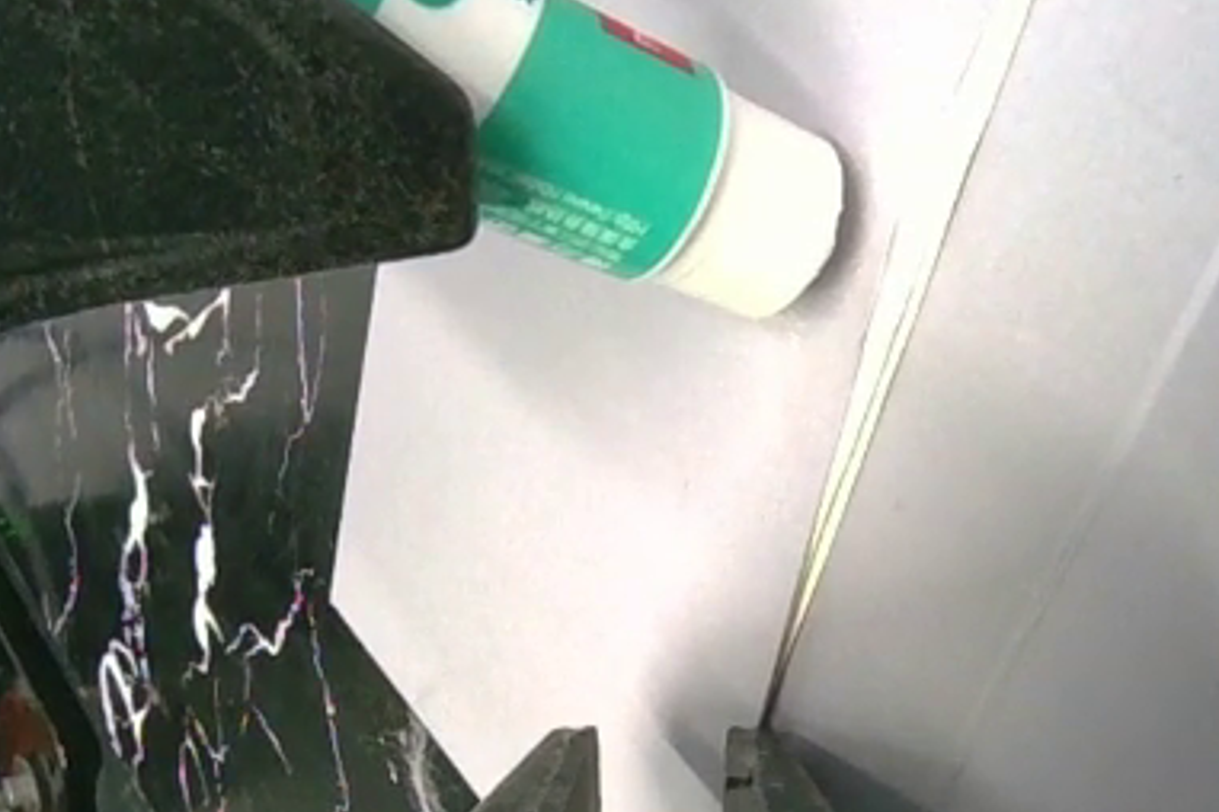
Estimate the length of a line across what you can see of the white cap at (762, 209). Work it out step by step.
Actual size ≈ 1.7 cm
Endpoints: (724, 309), (795, 127)
Apparent size = √((795 - 724)² + (309 - 127)²) = 195 px
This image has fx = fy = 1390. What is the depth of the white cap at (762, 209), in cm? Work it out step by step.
Distance from the camera = focal length × actual size / apparent size = 1390 × 1.7 / 195 = 12.1 cm
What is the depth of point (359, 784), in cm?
23.7
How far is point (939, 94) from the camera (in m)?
0.117
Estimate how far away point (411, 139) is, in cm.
9.7
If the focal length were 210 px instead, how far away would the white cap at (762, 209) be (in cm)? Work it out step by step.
Distance from the camera = focal length × actual size / apparent size = 210 × 1.7 / 195 = 1.8 cm
